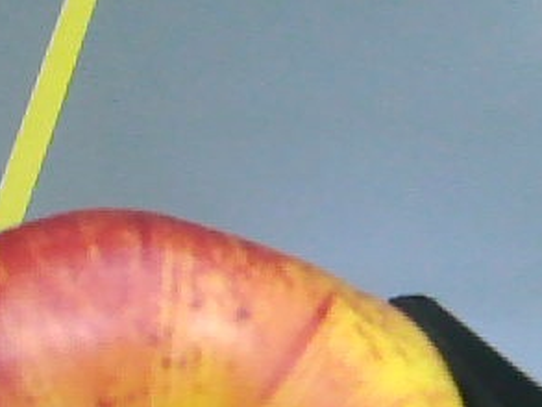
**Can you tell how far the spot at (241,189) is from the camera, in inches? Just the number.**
50

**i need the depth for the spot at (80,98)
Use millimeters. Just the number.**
1372

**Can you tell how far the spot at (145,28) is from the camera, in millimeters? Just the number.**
1391

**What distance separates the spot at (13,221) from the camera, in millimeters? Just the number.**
1309

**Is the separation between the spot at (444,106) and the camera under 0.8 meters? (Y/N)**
N

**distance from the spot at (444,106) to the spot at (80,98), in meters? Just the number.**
0.54

